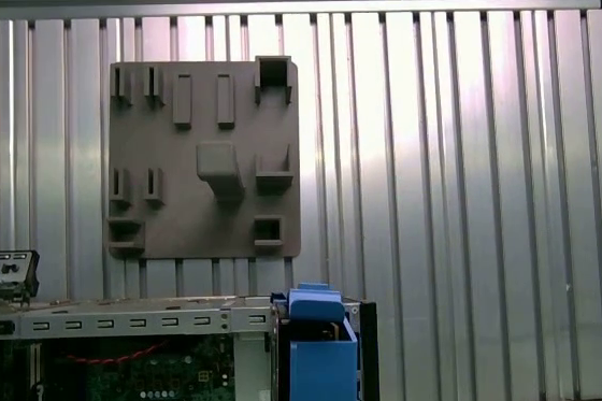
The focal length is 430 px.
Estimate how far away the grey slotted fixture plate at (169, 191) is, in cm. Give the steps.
Actual size ~ 21.3 cm
Edges: (200, 62), (203, 257)
Apparent size = sqrt((203 - 200)**2 + (257 - 62)**2) = 195 px
Depth = focal length * actual size / apparent size = 430 * 21.3 / 195 = 47.0 cm
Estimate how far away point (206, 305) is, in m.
0.328
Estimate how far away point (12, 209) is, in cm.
46.0
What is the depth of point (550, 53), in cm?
49.1
